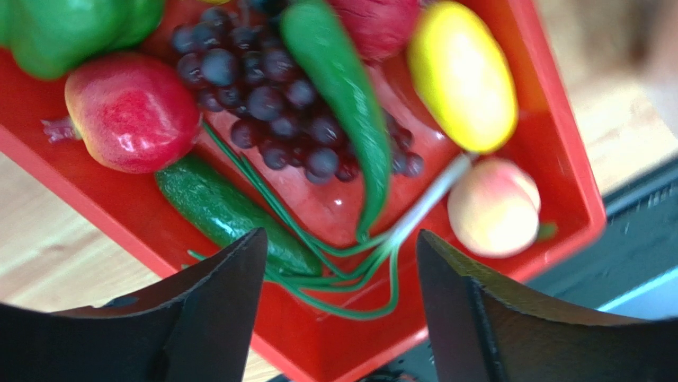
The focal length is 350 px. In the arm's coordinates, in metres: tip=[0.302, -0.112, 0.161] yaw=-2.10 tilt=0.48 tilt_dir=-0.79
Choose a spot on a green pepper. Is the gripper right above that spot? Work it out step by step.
Green pepper: pixel (56, 32)
Where the gripper would land: (327, 175)
Offset right in the picture ≈ -0.138 m
Offset up in the picture ≈ 0.083 m
Picture right, in the arm's axes = (cos(yaw), sin(yaw)) = (cos(-2.10), sin(-2.10)) = (-0.505, -0.863)
Picture up, in the arm's axes = (-sin(yaw), cos(yaw)) = (0.863, -0.505)
Move = offset right · picture right + offset up · picture up = -0.138 · (-0.505, -0.863) + 0.083 · (0.863, -0.505) = (0.141, 0.077) m
Goal = tip + move = (0.302, -0.112) + (0.141, 0.077) = (0.443, -0.035) m
Length of the move = √(0.141² + 0.077²) = 0.161 m
Lined up (within 0.02 m)? 0.161 ≥ 0.02, so no
